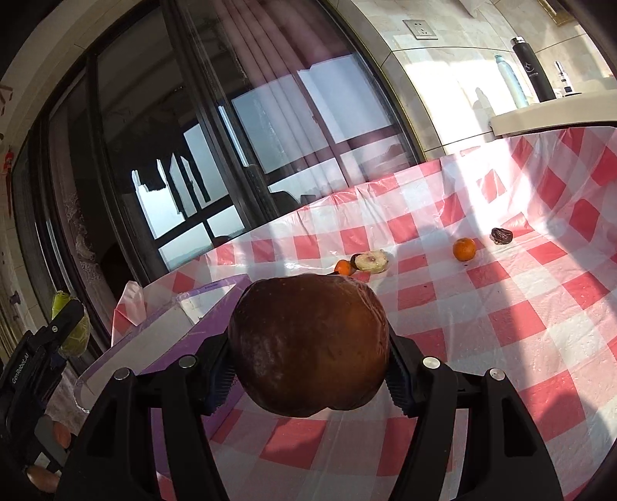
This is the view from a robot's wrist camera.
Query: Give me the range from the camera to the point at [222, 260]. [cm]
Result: 60.6 cm
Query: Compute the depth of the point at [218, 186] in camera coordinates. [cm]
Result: 69.9 cm
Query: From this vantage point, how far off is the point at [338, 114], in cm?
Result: 70.2 cm
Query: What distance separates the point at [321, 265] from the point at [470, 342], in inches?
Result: 14.8 in
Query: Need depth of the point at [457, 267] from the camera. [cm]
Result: 32.4 cm
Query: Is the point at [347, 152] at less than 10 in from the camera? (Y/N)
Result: N
